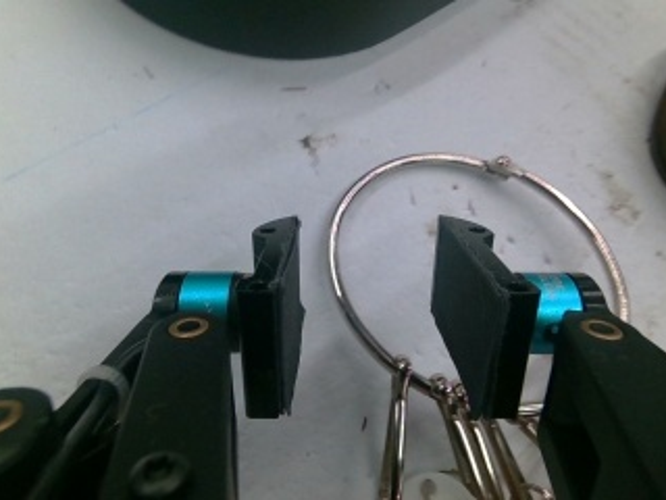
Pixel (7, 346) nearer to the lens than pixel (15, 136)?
Yes
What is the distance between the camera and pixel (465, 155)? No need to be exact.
About 16 cm
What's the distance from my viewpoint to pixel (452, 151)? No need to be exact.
About 16 cm
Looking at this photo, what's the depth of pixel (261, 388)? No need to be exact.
About 8 cm
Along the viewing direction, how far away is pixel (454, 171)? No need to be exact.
About 16 cm
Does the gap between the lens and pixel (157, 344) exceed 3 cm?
Yes
